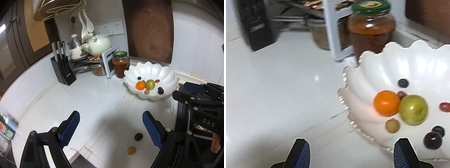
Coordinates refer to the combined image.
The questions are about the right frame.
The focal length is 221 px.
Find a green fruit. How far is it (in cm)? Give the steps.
Location: (414, 109)
Opposite edges: (413, 94), (413, 125)
Size in pixels = 125 - 94 = 31 px
True size ≈ 4.8 cm
Depth = focal length * true size / size in pixels = 221 * 4.8 / 31 = 34.2 cm
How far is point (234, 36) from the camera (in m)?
0.735
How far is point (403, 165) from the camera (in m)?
0.098
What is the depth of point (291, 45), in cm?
64.4
